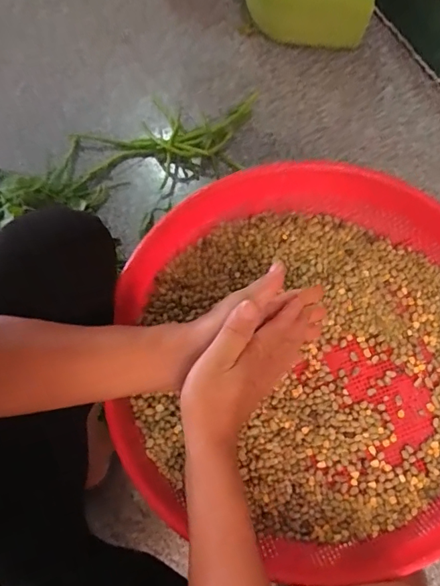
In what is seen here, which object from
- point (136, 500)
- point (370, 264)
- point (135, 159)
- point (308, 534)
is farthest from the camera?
point (135, 159)

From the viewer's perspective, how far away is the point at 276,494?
0.461 meters

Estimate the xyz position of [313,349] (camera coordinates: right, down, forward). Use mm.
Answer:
(113, 70, 523)

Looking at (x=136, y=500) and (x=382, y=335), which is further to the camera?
(x=136, y=500)

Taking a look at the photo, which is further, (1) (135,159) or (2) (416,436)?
(1) (135,159)

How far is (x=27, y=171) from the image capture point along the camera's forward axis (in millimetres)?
930

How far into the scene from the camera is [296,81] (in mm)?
1008

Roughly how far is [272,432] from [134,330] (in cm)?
19.5

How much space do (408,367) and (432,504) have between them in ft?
0.531

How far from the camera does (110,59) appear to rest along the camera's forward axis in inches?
40.76

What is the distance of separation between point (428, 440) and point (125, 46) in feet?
3.111

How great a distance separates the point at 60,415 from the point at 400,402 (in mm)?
387

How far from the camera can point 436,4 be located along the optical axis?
90.0 centimetres

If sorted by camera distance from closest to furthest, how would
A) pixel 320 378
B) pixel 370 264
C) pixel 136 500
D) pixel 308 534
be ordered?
pixel 308 534, pixel 320 378, pixel 370 264, pixel 136 500

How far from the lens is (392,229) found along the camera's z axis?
58.0 centimetres

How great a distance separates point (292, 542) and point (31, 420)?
12.17 inches

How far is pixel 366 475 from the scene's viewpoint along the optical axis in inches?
18.23

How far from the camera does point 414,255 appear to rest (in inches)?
22.39

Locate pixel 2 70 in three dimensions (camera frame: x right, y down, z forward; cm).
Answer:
(-39.0, -39.6, 99.7)

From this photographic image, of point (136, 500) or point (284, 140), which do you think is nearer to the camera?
point (136, 500)

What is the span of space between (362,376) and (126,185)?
2.032 feet

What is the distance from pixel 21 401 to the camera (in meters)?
0.382

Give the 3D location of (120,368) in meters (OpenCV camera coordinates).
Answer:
(-0.081, 0.068, 0.390)
